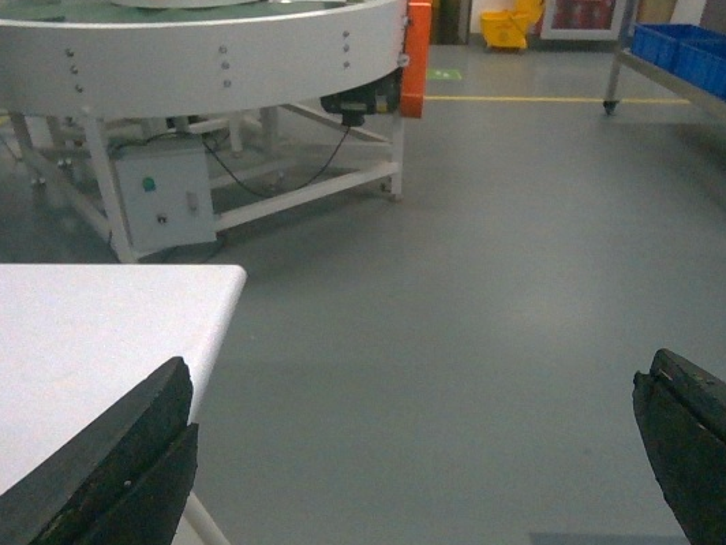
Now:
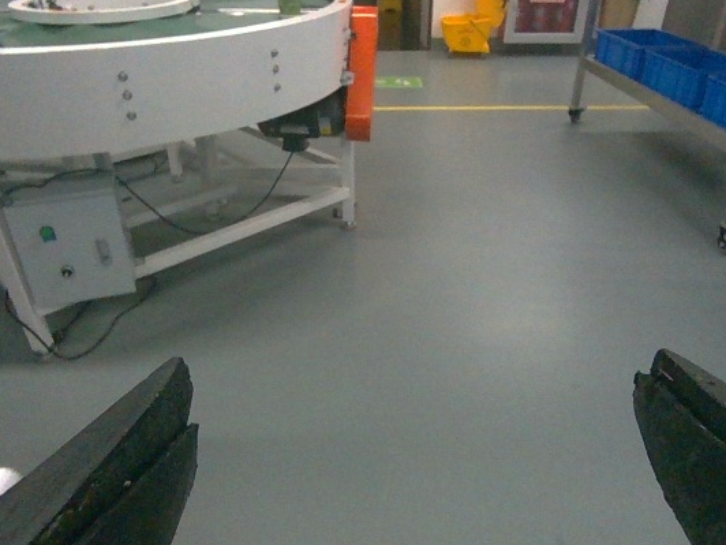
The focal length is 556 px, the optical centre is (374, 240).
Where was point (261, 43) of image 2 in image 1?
[335, 24]
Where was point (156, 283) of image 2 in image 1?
[227, 239]
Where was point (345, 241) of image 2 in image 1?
[392, 211]
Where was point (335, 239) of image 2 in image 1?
[383, 209]
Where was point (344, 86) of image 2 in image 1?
[400, 67]
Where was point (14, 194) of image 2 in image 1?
[123, 150]
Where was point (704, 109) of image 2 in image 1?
out of view
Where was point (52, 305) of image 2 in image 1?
[147, 248]
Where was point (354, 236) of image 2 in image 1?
[400, 207]
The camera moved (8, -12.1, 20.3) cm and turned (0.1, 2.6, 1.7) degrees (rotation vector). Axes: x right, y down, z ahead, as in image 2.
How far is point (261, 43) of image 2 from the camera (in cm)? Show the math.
Match in image 1: (335, 24)
Lens distortion: small
Without the rotation = (335, 24) rotated by (-0.1, -2.6, -1.7) degrees = (303, 26)
Shift in x = 303 - 261 = 42 px
Pixels from centre = 303 - 374 = -71 px
Depth = (focal length * move right - pixels from centre * move ahead) / shift = (556 * 8 - (-71) * 20.3) / 42 = (4448 - (-1441.3)) / 42 = 5889.3 / 42 = 140.2 cm
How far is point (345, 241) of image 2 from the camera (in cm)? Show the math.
Match in image 1: (392, 211)
Lens distortion: small
Without the rotation = (392, 211) rotated by (-0.1, -2.6, -1.7) degrees = (366, 212)
Shift in y = 212 - 241 = -29 px
Pixels from centre = 212 - 240 = -28 px
Depth = (focal length * move down - pixels from centre * move ahead) / shift = (556 * (-12.1) - (-28) * 20.3) / (-29) = (-6727.6 - (-568.4)) / (-29) = -6159.2 / (-29) = 212.4 cm
